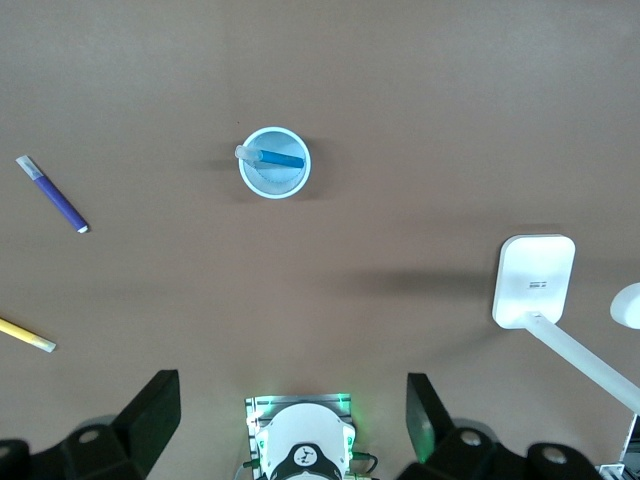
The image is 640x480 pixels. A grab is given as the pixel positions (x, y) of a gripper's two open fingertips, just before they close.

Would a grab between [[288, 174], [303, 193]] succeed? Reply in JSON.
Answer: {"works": true}

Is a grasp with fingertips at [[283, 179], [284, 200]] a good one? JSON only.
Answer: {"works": true}

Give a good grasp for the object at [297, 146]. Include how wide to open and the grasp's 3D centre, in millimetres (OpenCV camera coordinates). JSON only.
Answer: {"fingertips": [[239, 179], [305, 190]], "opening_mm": 90, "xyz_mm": [-68, -77, 528]}

